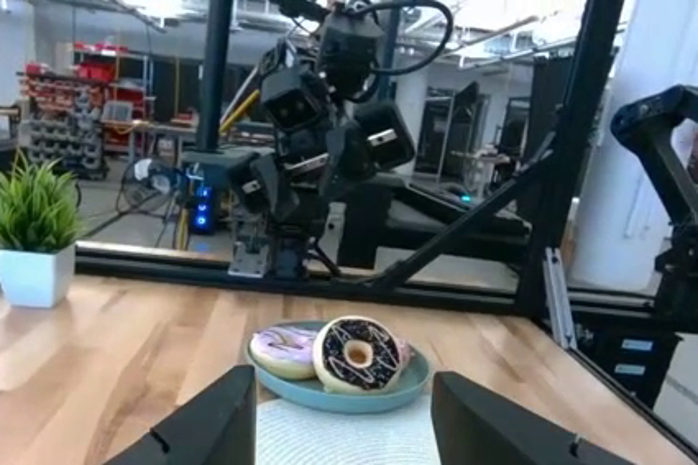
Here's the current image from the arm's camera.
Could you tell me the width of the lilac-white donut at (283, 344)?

2.1 inches

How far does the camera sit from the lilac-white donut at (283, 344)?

18.9 inches

